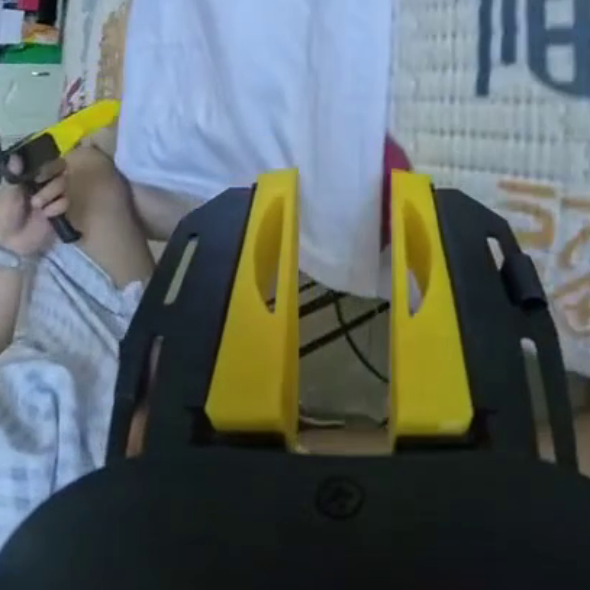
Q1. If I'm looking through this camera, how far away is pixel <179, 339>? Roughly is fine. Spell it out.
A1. Seventy-nine millimetres.

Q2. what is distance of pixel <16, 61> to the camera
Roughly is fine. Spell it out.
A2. One thousand seven hundred forty-seven millimetres.

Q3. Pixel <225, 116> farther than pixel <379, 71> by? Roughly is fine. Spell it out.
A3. Ninety-six millimetres.

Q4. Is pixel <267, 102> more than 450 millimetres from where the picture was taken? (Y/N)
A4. N.

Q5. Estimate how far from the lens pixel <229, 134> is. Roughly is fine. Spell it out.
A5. Two hundred fifty-two millimetres.

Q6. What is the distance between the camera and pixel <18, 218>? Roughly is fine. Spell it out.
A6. Three hundred eighty-five millimetres.

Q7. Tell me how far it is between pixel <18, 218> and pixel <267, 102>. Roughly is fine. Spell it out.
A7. Three hundred thirty-three millimetres.

